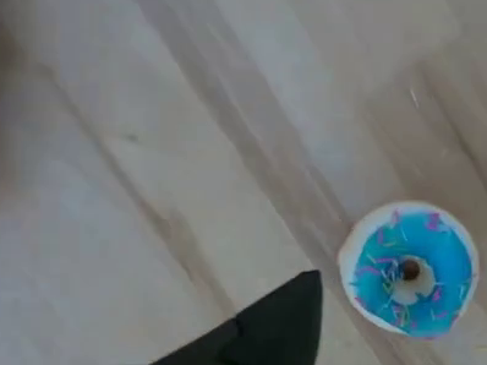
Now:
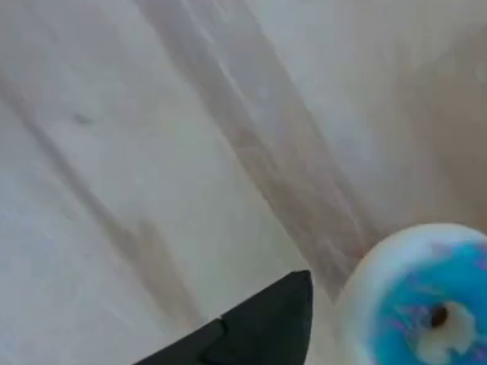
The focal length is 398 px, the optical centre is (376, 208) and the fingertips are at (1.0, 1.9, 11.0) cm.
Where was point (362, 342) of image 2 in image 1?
[350, 284]
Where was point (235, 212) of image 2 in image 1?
[242, 203]
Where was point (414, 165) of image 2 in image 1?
[372, 165]
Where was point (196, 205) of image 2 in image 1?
[214, 198]
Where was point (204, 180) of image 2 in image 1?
[220, 180]
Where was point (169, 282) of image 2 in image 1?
[194, 257]
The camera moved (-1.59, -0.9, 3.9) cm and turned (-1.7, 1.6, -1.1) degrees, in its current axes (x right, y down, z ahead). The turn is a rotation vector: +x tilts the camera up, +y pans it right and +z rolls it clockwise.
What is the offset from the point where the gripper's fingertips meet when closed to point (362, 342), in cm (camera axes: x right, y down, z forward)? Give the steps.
In image 1: (350, 284)
Lens distortion: small
With the camera's turn undone = (350, 284) rotated by (1.7, -1.6, 1.1) degrees = (338, 271)
Disparity in y = 271 − 342 = -71 px
Pixels from centre = 271 − 208 = 63 px
Depth = (focal length × move down − pixels from centre × move ahead) / disparity = (398 × (-0.9) − 63 × 3.9) / (-71) = (-358.2 − 245.7) / (-71) = -603.9 / (-71) = 8.5 cm
Right of the camera = (x − centre x) × depth / focal length = (362 − 376) × 8.5 / 398 = -0.3 cm
Down from the camera = (y − centre y) × depth / focal length = (342 − 208) × 8.5 / 398 = 2.9 cm
From the fingertips = (right, down, depth) − fingertips = (-0.3, 2.9, 8.5) − (1.0, 1.9, 11.0) = (-1.3, 1.0, -2.5) cm
Is that point where the fingertips would close? maybe
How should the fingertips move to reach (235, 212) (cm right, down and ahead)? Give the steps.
In image 1: (242, 203)
Lens distortion: small
With the camera's turn undone = (242, 203) rotated by (1.7, -1.6, 1.1) degrees = (230, 188)
Disparity in y = 188 − 212 = -24 px
Pixels from centre = 188 − 208 = -20 px
Depth = (focal length × move down − pixels from centre × move ahead) / disparity = (398 × (-0.9) − (-20) × 3.9) / (-24) = (-358.2 − (-78)) / (-24) = -280.2 / (-24) = 11.7 cm
Right of the camera = (x − centre x) × depth / focal length = (235 − 376) × 11.7 / 398 = -4.1 cm
Down from the camera = (y − centre y) × depth / focal length = (212 − 208) × 11.7 / 398 = 0.1 cm
From the fingertips = (right, down, depth) − fingertips = (-4.1, 0.1, 11.7) − (1.0, 1.9, 11.0) = (-5.1, -1.8, 0.7) cm
Is that point where the fingertips would close? no
